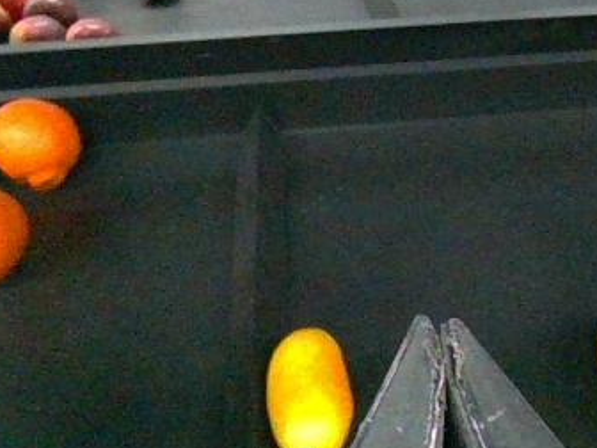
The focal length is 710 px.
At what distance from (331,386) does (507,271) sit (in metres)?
0.230

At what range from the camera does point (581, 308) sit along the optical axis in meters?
0.612

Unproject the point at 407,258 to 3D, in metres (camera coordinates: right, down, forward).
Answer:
(0.108, 0.034, 0.691)

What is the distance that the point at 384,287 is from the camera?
2.178 feet

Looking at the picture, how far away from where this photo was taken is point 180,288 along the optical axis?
2.239 feet

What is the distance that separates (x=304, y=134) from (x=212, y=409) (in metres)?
0.398

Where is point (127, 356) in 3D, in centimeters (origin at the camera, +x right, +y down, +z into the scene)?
(-14.3, 11.1, 62.4)

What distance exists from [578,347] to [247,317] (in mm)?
281

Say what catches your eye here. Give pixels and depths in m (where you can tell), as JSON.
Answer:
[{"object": "loose mango", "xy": [310, 395], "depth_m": 0.521}, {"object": "dark shelf tray", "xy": [485, 192]}]

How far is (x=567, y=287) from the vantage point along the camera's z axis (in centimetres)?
63.6

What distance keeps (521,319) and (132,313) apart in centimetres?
34.7

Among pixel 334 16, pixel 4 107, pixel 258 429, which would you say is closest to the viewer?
pixel 258 429

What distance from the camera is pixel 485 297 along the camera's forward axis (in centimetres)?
63.7

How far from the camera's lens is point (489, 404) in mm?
79

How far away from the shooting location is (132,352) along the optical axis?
0.626 m

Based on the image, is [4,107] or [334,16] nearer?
[4,107]

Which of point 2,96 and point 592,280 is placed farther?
point 2,96

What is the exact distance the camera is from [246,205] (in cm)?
73.8
